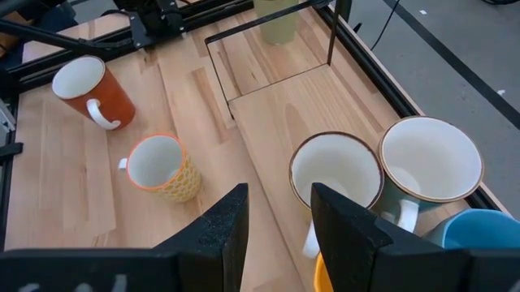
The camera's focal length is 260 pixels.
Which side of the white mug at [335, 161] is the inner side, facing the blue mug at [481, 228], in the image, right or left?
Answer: right
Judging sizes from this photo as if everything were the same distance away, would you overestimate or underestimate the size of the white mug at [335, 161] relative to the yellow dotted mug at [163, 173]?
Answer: overestimate
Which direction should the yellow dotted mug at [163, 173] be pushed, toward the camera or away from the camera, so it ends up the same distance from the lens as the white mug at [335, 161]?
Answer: toward the camera
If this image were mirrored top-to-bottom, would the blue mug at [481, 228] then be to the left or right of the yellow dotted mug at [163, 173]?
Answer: right
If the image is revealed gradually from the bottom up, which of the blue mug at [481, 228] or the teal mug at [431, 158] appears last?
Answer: the teal mug
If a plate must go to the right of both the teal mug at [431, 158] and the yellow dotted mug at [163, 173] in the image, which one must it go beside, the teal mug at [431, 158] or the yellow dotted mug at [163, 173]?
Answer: the teal mug
